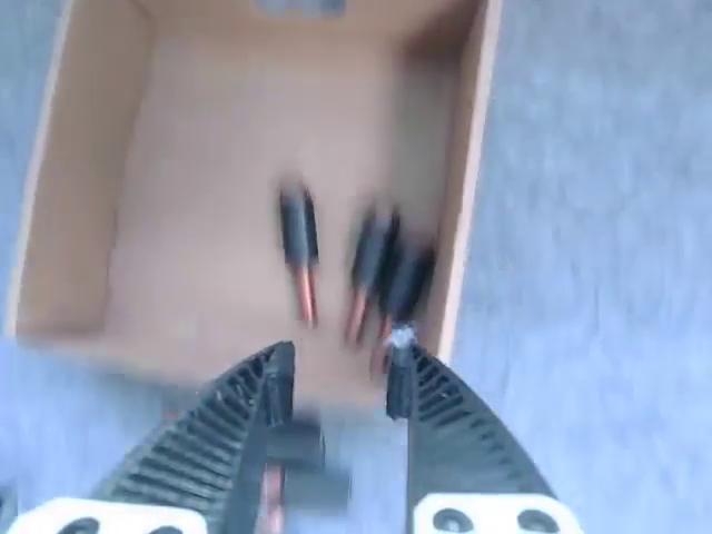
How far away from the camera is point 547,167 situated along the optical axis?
10.41 inches

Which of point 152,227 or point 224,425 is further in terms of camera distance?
point 152,227

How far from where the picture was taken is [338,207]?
27.4 cm

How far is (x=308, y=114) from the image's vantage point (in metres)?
0.28

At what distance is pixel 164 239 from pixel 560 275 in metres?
0.21

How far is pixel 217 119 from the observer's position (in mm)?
283

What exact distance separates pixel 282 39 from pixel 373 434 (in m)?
0.22

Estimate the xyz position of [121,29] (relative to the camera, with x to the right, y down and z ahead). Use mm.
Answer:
(-125, -124, 261)

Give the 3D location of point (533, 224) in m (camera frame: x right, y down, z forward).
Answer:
(0.089, -0.023, 0.263)

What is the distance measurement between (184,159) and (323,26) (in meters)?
0.11

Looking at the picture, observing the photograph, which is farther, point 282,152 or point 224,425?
point 282,152

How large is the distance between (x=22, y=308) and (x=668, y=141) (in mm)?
317

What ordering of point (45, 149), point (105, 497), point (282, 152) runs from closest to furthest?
1. point (105, 497)
2. point (45, 149)
3. point (282, 152)

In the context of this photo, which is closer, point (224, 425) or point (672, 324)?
point (224, 425)

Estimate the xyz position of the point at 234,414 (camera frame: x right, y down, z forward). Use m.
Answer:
(-0.025, 0.028, 0.097)

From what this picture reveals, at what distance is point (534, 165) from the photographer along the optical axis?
26.5 cm

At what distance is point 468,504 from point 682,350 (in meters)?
0.23

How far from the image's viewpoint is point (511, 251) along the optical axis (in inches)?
10.39

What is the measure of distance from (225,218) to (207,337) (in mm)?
66

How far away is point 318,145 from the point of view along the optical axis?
10.91 inches

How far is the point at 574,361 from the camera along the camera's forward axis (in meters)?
0.26

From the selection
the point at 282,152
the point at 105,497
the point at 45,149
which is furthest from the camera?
the point at 282,152

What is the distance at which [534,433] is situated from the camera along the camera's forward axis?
258 millimetres
